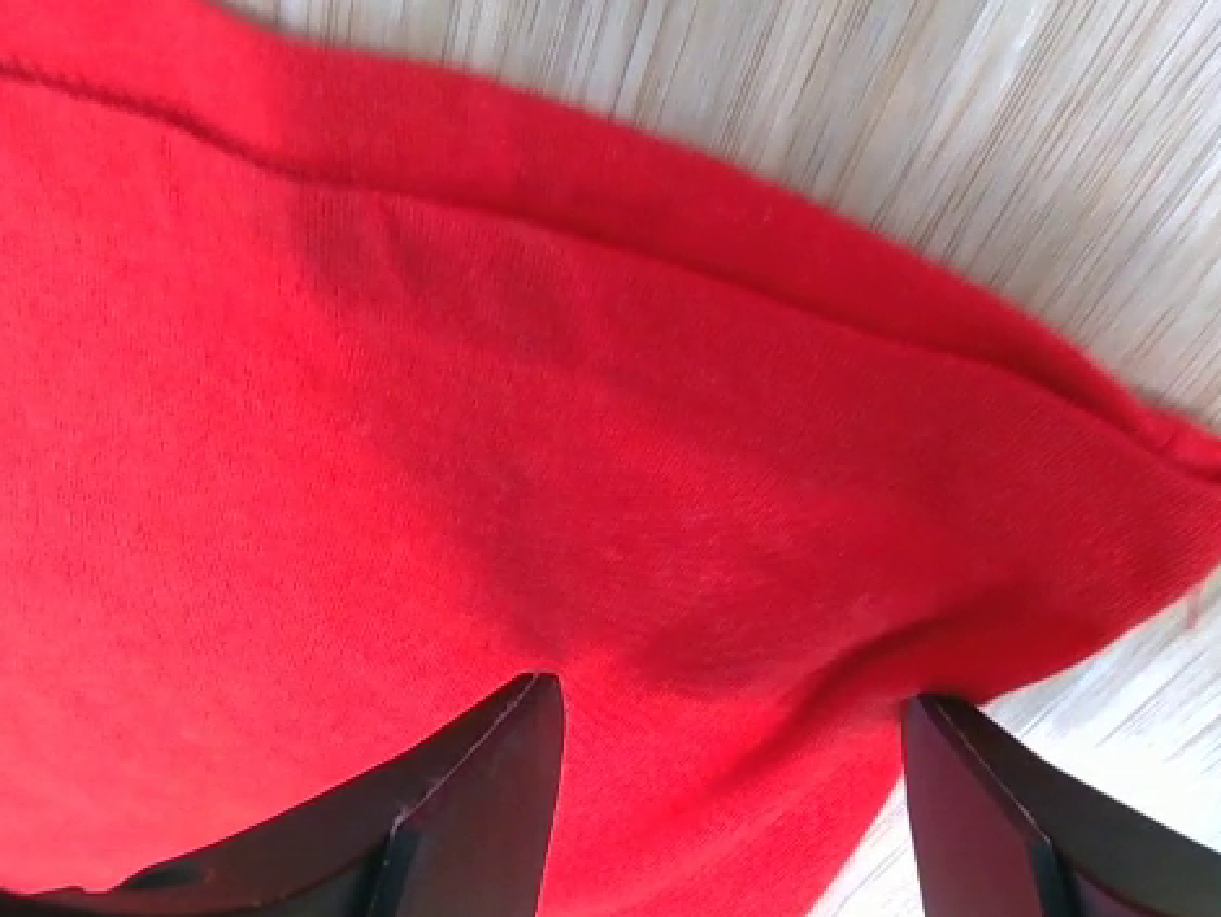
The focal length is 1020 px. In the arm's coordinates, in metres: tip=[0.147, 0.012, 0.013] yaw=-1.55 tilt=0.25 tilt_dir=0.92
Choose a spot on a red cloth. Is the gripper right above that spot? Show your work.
Red cloth: pixel (357, 388)
Where the gripper would land: (725, 698)
Error right in the picture ≈ -0.048 m
Error up in the picture ≈ 0.044 m
Picture right, in the arm's axes = (cos(yaw), sin(yaw)) = (cos(-1.55), sin(-1.55)) = (0.021, -1.000)
Picture up, in the arm's axes = (-sin(yaw), cos(yaw)) = (1.000, 0.021)
Move = error right × picture right + error up × picture up = -0.048 × (0.021, -1.000) + 0.044 × (1.000, 0.021) = (0.043, 0.049) m
New position = tip + move = (0.147, 0.012) + (0.043, 0.049) = (0.190, 0.061) m
Length of the move = √(0.043² + 0.049²) = 0.065 m
Lined up (within 0.02 m)? 0.065 ≥ 0.02, so no
